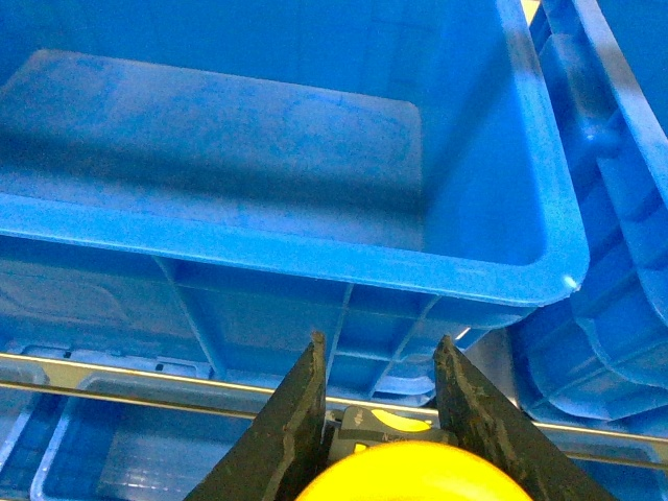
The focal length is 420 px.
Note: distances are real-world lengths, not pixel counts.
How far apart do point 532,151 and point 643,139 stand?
0.053m

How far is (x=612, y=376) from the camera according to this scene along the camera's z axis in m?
0.215

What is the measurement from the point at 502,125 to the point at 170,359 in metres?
0.227

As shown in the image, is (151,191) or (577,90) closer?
(577,90)

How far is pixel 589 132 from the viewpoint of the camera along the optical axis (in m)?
0.209

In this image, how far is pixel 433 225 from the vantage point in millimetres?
321

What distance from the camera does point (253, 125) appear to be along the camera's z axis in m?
0.399

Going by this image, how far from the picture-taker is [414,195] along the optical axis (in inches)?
14.66

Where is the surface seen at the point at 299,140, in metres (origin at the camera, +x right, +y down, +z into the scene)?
(-0.042, -0.115, 0.395)

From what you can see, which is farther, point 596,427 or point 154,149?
point 154,149

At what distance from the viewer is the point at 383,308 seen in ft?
0.501

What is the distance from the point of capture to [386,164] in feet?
1.277

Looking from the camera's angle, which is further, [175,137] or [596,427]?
[175,137]

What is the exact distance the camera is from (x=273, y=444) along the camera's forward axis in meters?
0.067

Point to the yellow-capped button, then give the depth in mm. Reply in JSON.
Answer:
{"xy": [419, 475], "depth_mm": 61}

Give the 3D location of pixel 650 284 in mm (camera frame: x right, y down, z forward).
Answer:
(126, 9, 172)

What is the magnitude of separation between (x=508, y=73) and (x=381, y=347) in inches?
6.05

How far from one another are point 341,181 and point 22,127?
289 millimetres
